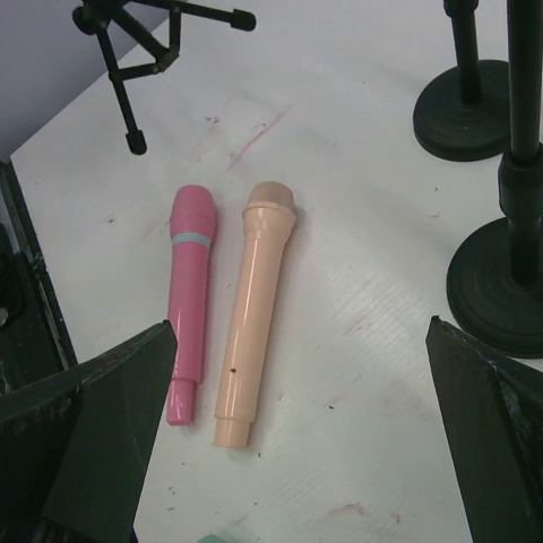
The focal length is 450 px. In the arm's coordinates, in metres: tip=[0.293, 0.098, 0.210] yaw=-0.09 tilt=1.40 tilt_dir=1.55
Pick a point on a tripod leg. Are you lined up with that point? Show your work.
Tripod leg: at (136, 138)
Spot straight below the gripper: (410, 430)
Offset right in the picture ≈ -0.204 m
Offset up in the picture ≈ 0.252 m
Picture right, in the arm's axes = (cos(yaw), sin(yaw)) = (cos(-0.09), sin(-0.09)) = (0.996, -0.090)
Picture up, in the arm's axes = (-sin(yaw), cos(yaw)) = (0.090, 0.996)
Move = offset right × picture right + offset up × picture up = -0.204 × (0.996, -0.090) + 0.252 × (0.090, 0.996) = (-0.181, 0.269) m
Target = tip + move = (0.293, 0.098) + (-0.181, 0.269) = (0.112, 0.367) m
Distance to move = √((-0.181)² + 0.269²) = 0.324 m
Lined up (within 0.02 m)? 0.324 ≥ 0.02, so no
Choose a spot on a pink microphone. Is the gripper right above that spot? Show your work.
Pink microphone: at (194, 220)
Spot straight below the gripper: (410, 430)
Offset right in the picture ≈ -0.184 m
Offset up in the picture ≈ 0.203 m
Picture right, in the arm's axes = (cos(yaw), sin(yaw)) = (cos(-0.09), sin(-0.09)) = (0.996, -0.090)
Picture up, in the arm's axes = (-sin(yaw), cos(yaw)) = (0.090, 0.996)
Move = offset right × picture right + offset up × picture up = -0.184 × (0.996, -0.090) + 0.203 × (0.090, 0.996) = (-0.165, 0.219) m
Target = tip + move = (0.293, 0.098) + (-0.165, 0.219) = (0.128, 0.317) m
Distance to move = √((-0.165)² + 0.219²) = 0.274 m
Lined up (within 0.02 m)? 0.274 ≥ 0.02, so no
